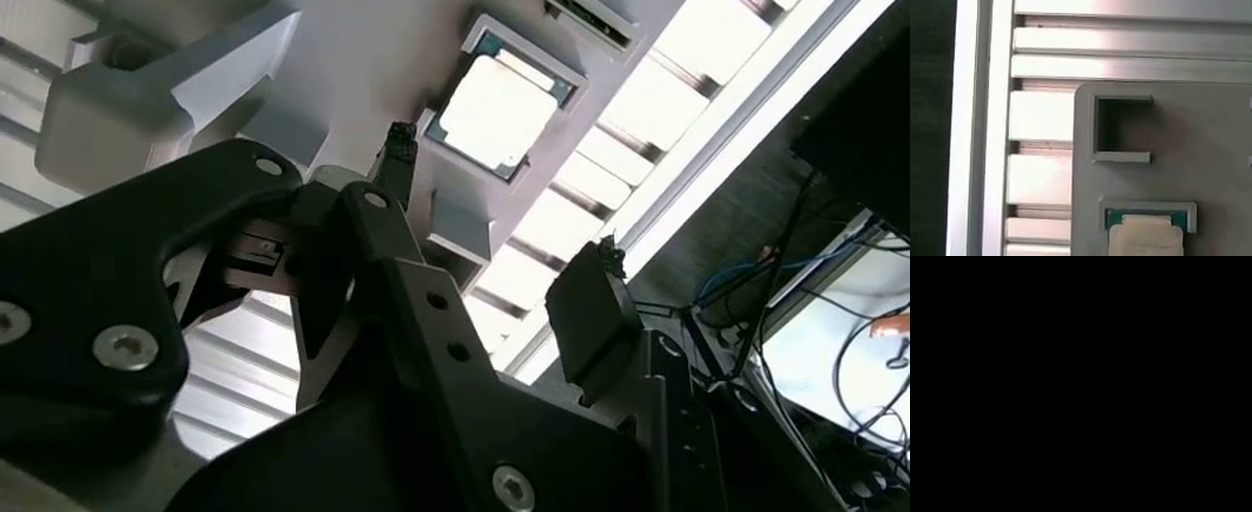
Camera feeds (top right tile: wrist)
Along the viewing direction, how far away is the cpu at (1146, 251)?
The depth is 265 millimeters.
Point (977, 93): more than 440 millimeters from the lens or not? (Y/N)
N.
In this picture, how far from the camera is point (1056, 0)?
Approximately 304 millimeters.
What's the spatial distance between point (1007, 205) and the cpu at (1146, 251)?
Looks like 95 millimeters.
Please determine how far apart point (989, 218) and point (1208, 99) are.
156 millimeters or so.
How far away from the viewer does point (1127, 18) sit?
Roughly 297 millimeters from the viewpoint.
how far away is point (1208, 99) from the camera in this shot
Its depth is about 280 millimeters.
